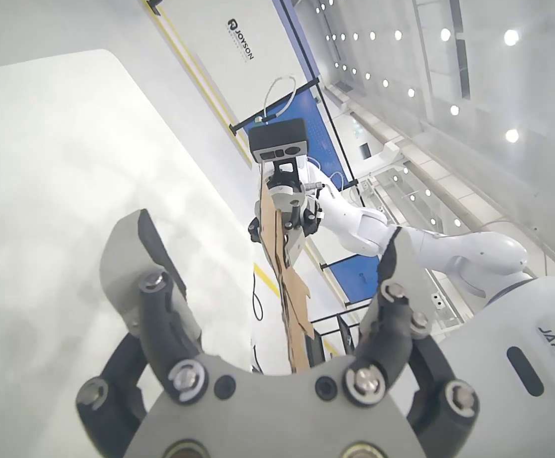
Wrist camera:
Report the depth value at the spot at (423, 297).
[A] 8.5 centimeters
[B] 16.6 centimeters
A
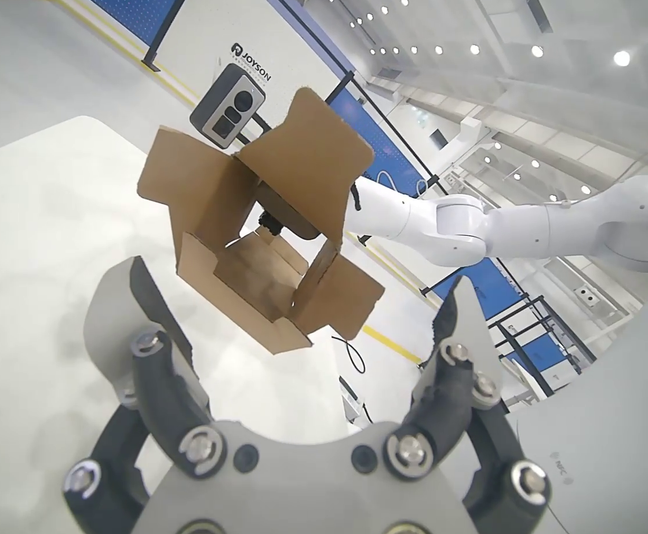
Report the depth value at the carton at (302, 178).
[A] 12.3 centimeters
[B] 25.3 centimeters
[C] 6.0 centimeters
A
